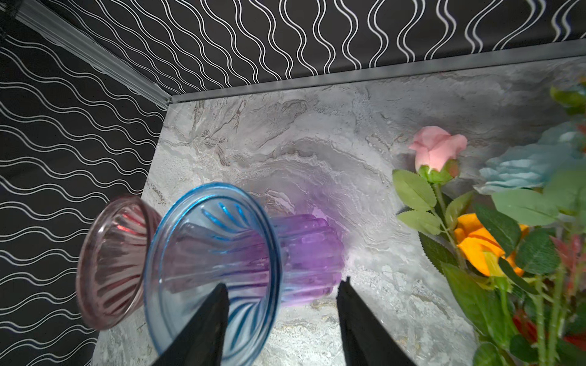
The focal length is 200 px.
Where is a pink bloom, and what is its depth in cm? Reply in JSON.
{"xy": [436, 146], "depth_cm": 24.2}
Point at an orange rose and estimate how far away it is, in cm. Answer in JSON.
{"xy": [479, 245], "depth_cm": 20.7}
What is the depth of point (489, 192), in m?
0.21
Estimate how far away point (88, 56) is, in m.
0.47
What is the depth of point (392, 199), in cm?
29.0
